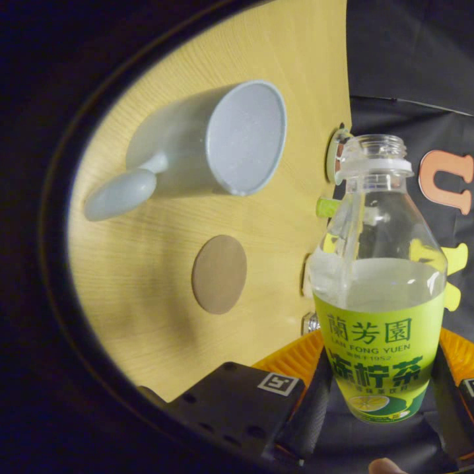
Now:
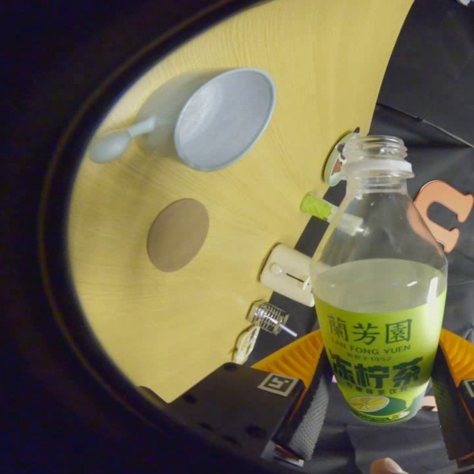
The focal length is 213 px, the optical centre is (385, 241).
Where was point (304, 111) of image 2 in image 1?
[290, 122]
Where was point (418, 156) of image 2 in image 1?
[406, 133]
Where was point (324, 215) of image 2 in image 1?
hidden
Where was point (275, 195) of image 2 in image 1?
[293, 208]
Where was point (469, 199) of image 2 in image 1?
[469, 159]
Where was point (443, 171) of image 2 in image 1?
[436, 141]
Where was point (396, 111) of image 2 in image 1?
[370, 99]
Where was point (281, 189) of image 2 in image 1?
[296, 200]
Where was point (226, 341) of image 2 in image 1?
hidden
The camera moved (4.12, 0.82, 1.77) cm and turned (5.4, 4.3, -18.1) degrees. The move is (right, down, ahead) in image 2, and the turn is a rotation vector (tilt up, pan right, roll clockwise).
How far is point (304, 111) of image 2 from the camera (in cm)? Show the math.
Match in image 1: (290, 122)
Lens distortion: too large to triangulate
Depth ≈ 34.9 cm
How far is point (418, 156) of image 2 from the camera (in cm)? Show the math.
Match in image 1: (406, 133)
Lens distortion: too large to triangulate
Depth ≈ 91.7 cm
